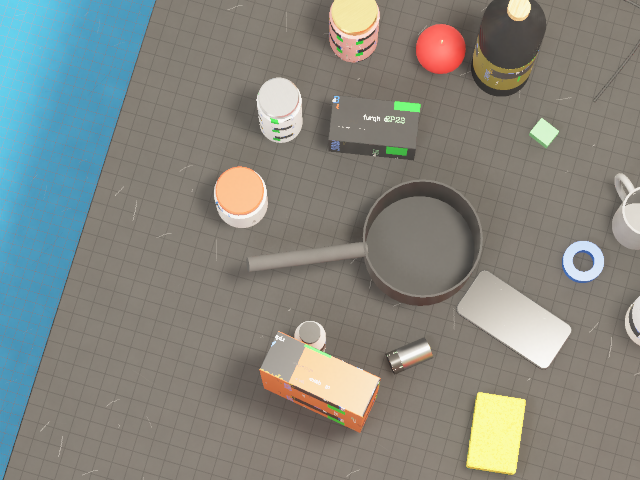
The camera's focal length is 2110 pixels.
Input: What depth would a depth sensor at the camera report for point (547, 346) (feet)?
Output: 10.0 feet
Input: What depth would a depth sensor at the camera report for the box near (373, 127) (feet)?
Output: 10.0 feet
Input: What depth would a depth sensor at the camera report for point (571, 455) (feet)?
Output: 9.9 feet
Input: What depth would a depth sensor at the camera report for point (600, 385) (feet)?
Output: 10.0 feet
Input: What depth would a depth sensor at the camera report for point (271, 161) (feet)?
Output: 10.2 feet
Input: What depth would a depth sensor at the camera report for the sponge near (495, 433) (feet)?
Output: 9.8 feet
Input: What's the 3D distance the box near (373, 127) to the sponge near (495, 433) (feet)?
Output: 1.5 feet
